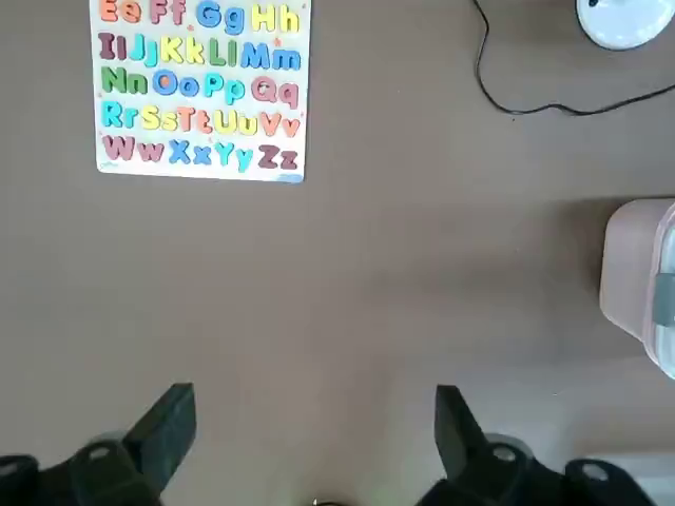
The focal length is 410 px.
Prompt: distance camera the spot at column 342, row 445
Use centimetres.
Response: About 69.0 cm

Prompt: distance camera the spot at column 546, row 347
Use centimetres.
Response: About 66.4 cm

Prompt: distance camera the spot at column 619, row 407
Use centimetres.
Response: About 68.9 cm

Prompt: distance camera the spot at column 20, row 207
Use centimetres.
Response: About 60.1 cm

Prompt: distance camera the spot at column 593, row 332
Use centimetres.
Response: About 66.1 cm

